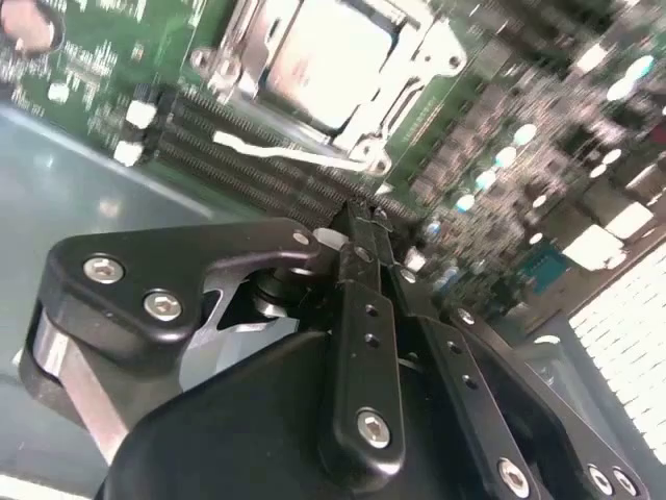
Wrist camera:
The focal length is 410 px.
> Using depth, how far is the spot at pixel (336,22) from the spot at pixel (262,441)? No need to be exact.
6 in
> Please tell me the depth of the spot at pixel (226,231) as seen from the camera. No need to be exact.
4 in
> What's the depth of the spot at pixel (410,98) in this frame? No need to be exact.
7 in
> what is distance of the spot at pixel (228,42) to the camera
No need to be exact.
7 in
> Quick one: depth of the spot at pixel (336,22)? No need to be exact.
7 in
